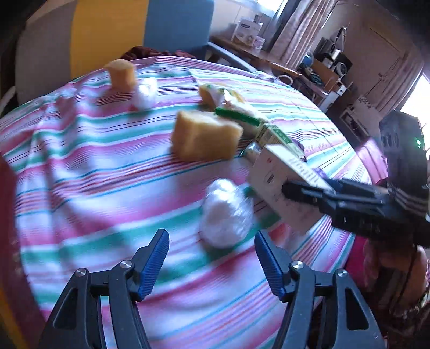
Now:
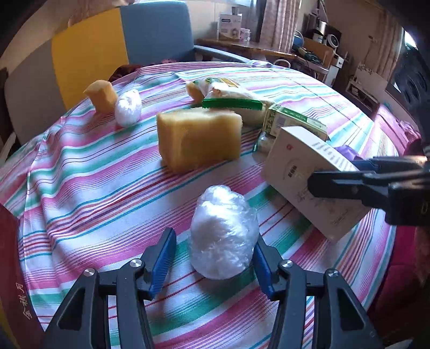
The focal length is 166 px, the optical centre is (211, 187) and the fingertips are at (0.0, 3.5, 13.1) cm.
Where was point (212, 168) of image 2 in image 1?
[210, 163]
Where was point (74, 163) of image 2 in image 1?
[90, 132]
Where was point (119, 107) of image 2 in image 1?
[138, 91]
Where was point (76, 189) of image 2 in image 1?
[91, 156]
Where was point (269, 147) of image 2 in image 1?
[253, 156]
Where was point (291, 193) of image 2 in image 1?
[268, 195]
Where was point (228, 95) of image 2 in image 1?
[236, 109]
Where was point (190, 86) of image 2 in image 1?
[201, 88]
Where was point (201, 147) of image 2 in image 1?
[206, 146]
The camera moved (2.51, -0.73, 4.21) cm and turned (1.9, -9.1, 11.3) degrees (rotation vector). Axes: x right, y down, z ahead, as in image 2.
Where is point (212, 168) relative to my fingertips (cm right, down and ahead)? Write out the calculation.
In image 1: (210, 163)
Lens distortion: small
Corrected for the turn = (210, 163) rotated by (-1.9, 9.1, -11.3) degrees = (232, 166)
Shift in x = 232 - 212 = 20 px
Pixels from centre = 232 - 211 = 21 px
Depth = (focal length × move right - pixels from centre × move ahead) / shift = (166 × 2.51 - 21 × 4.21) / 20 = (416.66 - 88.41) / 20 = 328.25 / 20 = 16.4 cm
Right of the camera = (x - centre x) × depth / focal length = (212 - 211) × 16.4 / 166 = 0.1 cm
Down from the camera = (y - centre y) × depth / focal length = (168 - 187) × 16.4 / 166 = -1.9 cm
From the fingertips = (right, down, depth) - fingertips = (0.1, -1.9, 16.4) - (0.0, 3.5, 13.1) = (0.1, -5.4, 3.3) cm
Is that point where the fingertips would close? no
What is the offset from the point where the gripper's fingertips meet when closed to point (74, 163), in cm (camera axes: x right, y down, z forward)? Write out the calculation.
In image 1: (90, 132)
Lens distortion: too large to triangulate
Estimated depth ≈ 15.0 cm
Right of the camera ≈ -16.8 cm
Down from the camera ≈ -2.9 cm
From the fingertips = (right, down, depth) - fingertips = (-16.8, -2.9, 15.0) - (0.0, 3.5, 13.1) = (-16.8, -6.4, 1.9) cm
Is that point where the fingertips would close? no
